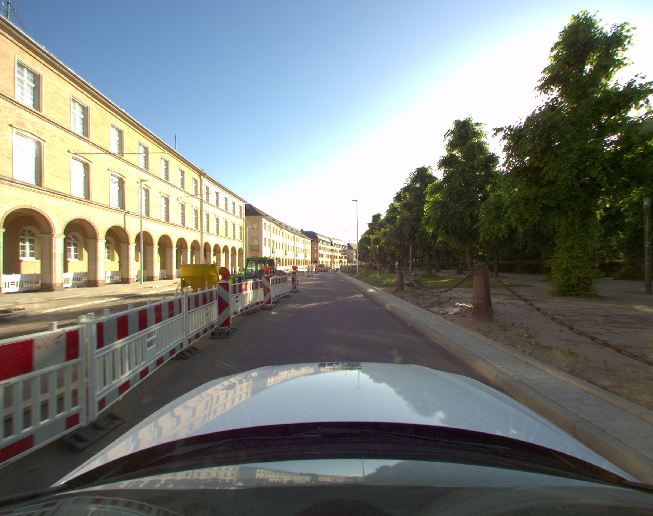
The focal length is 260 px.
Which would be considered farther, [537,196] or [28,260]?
[28,260]

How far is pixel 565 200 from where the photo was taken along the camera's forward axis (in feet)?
30.7

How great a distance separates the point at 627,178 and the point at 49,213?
27.6 m

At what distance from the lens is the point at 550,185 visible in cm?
1054

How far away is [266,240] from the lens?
218ft

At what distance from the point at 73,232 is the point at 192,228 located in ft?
41.3

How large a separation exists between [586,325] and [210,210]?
1568 inches

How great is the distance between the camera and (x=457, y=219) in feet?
50.6

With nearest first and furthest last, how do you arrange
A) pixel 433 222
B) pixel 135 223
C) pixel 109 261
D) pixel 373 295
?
pixel 373 295 < pixel 433 222 < pixel 135 223 < pixel 109 261

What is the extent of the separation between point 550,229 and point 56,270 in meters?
30.8

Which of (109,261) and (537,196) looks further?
(109,261)

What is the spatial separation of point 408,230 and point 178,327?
65.1ft

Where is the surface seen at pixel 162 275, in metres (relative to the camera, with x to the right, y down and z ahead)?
(-17.28, 1.85, 28.37)

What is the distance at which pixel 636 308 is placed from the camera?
662cm

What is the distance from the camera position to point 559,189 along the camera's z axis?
941 cm

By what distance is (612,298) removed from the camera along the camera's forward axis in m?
8.67

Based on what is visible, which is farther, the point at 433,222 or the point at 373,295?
the point at 433,222

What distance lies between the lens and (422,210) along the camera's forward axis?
21.7 metres

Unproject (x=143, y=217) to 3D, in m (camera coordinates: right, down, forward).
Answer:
(-16.31, -3.53, 24.13)

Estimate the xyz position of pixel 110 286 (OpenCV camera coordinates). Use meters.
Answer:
(-15.89, 2.15, 19.98)

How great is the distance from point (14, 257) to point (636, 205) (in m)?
34.3

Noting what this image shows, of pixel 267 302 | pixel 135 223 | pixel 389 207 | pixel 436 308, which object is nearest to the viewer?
pixel 436 308

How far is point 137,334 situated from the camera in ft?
10.6
